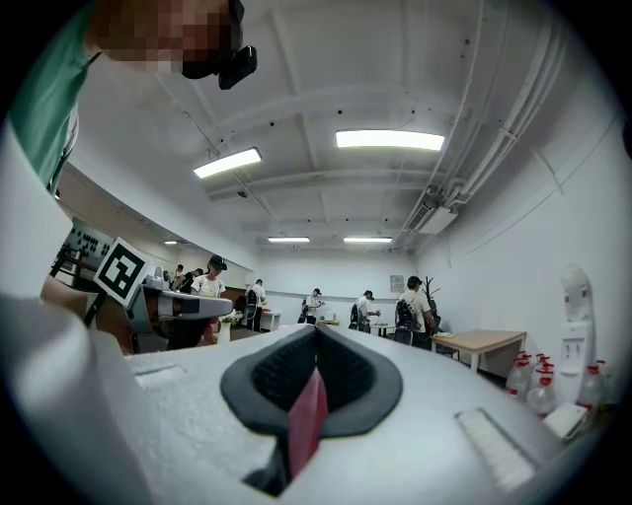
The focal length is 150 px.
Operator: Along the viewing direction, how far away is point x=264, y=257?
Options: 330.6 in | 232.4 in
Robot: 232.4 in
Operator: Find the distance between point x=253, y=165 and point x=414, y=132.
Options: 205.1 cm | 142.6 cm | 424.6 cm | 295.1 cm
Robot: 295.1 cm
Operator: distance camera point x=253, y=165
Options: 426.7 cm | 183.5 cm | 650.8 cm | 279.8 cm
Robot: 279.8 cm
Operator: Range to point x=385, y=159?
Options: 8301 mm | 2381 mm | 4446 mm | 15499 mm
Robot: 2381 mm
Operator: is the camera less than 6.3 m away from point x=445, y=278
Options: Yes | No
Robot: Yes
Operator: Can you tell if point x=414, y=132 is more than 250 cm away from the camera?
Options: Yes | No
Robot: No
